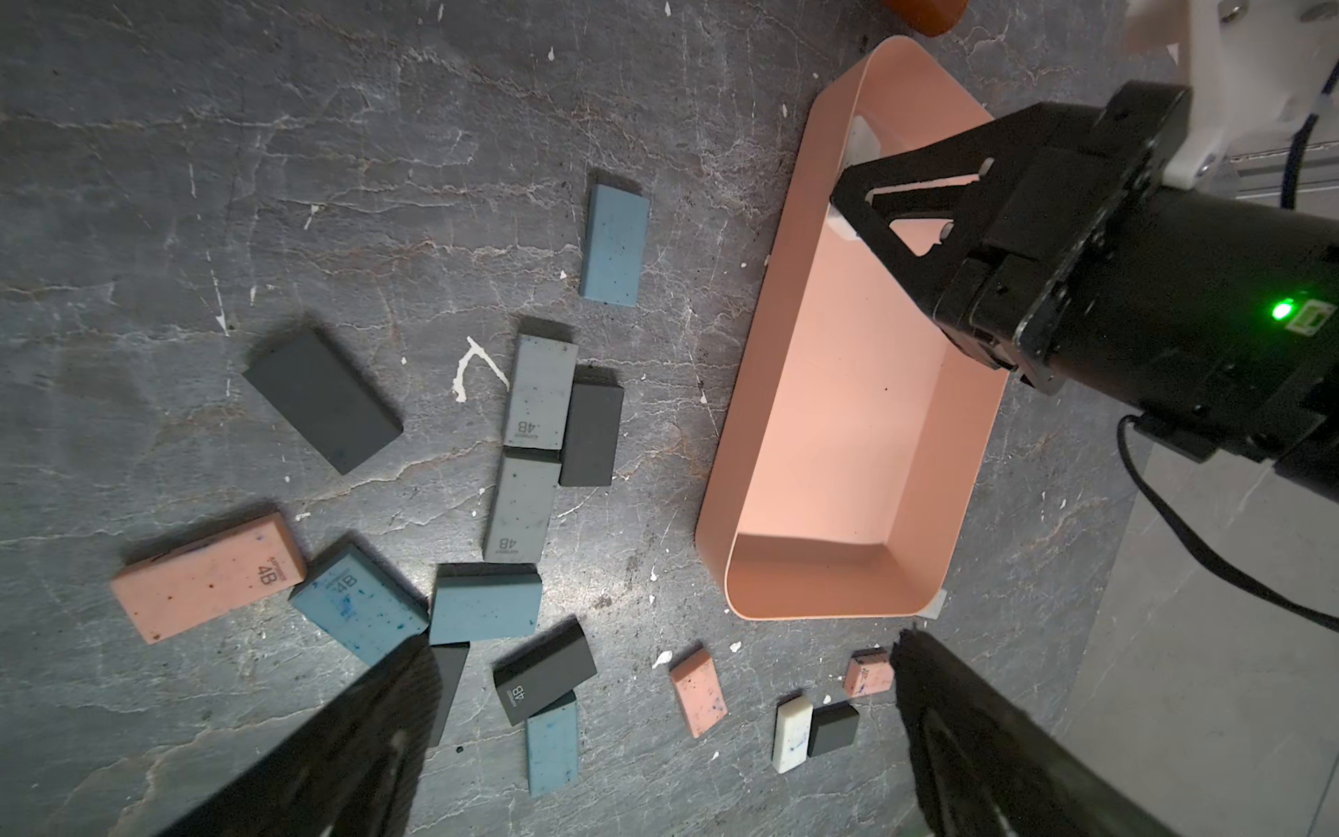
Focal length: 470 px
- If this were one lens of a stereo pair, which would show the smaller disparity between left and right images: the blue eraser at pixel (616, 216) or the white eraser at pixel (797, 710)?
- The white eraser.
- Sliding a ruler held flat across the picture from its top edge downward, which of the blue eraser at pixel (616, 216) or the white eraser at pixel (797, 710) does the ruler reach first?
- The blue eraser.
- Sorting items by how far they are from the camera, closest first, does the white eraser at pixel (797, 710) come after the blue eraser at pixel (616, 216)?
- Yes.
